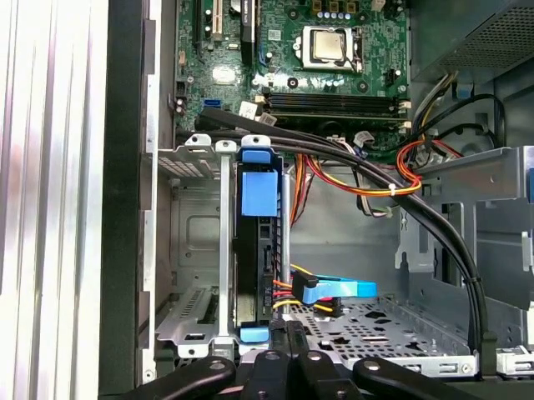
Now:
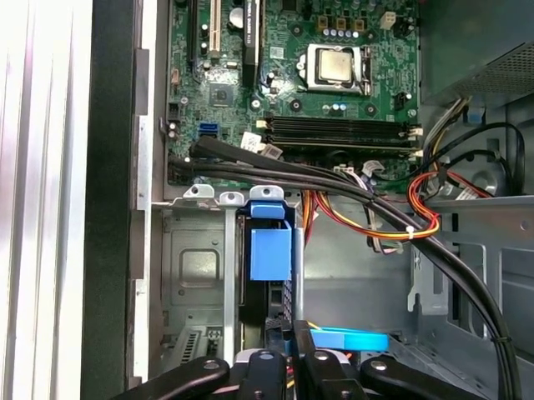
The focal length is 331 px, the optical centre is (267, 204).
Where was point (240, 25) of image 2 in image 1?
[239, 8]
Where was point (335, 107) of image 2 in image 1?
[329, 83]
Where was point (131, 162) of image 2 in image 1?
[141, 114]
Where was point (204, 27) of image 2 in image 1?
[208, 12]
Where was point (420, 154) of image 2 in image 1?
[409, 125]
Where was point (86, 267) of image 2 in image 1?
[104, 197]
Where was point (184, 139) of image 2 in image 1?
[190, 114]
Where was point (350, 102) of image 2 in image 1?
[342, 79]
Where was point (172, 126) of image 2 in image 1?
[179, 102]
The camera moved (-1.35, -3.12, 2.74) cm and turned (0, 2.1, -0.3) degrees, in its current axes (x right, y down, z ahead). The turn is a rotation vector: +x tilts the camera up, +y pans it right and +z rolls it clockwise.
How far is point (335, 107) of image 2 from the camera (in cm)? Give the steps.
Same point in image 1: (329, 83)
Lens distortion: small
Without the rotation = (329, 83) rotated by (0, -2.1, 0.3) degrees = (317, 84)
Shift in y = 84 - 107 = -23 px
Pixels from centre = 84 - 204 = -120 px
Depth = (focal length · move down - pixels from centre · move ahead) / shift = (331 · (-3.12) - (-120) · 2.74) / (-23) = (-1032.72 - (-328.8)) / (-23) = -703.92 / (-23) = 30.6 cm
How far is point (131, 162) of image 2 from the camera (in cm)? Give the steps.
Same point in image 1: (141, 114)
Lens distortion: small
Without the rotation = (141, 114) rotated by (0, -2.1, 0.3) degrees = (127, 112)
Shift in y = 112 - 162 = -50 px
Pixels from centre = 112 - 204 = -92 px
Depth = (focal length · move down - pixels from centre · move ahead) / shift = (331 · (-3.12) - (-92) · 2.74) / (-50) = (-1032.72 - (-252.08)) / (-50) = -780.64 / (-50) = 15.6 cm
